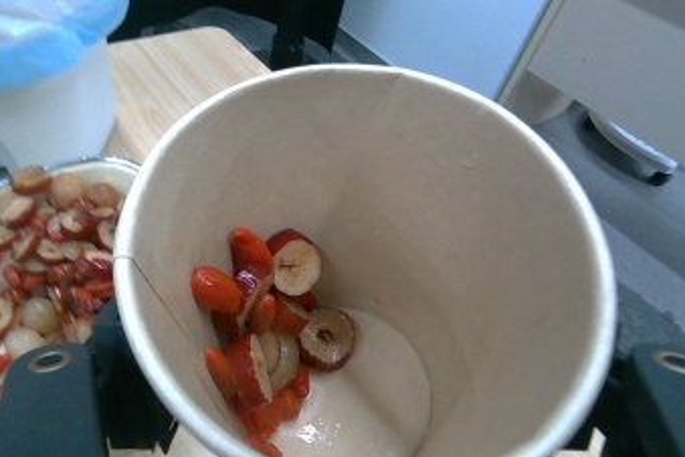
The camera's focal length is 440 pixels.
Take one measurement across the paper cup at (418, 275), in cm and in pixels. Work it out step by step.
Real size ≈ 7.7 cm
Endpoints: (116, 275), (613, 275)
Size in the image = 613 − 116 = 497 px
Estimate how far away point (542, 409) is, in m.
0.064
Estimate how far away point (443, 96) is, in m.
0.092
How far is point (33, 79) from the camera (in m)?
0.304
